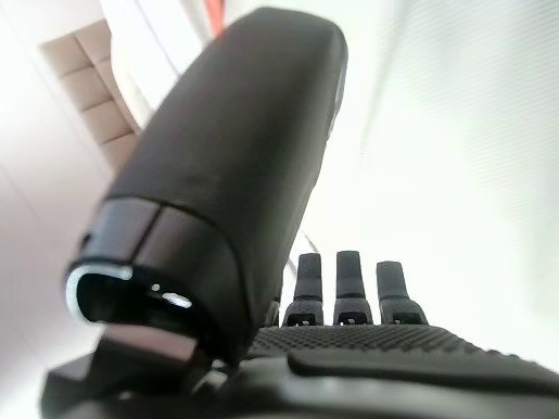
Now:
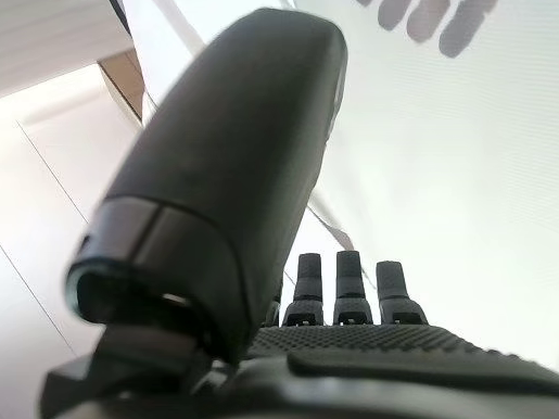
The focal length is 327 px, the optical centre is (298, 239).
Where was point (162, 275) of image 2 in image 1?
on the gripper
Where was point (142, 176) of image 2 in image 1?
on the gripper
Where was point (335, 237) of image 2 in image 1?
hidden
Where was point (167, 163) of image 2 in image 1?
on the gripper
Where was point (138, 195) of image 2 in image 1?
on the gripper
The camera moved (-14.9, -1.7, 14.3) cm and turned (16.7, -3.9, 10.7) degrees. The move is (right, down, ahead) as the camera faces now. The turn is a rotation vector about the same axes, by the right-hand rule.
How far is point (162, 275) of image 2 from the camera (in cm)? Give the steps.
Match in image 1: it moves with the camera, so can't triangulate
Depth by eye ≈ 4.8 cm
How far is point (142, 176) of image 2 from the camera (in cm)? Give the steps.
Match in image 1: it moves with the camera, so can't triangulate
Depth by eye ≈ 5.5 cm
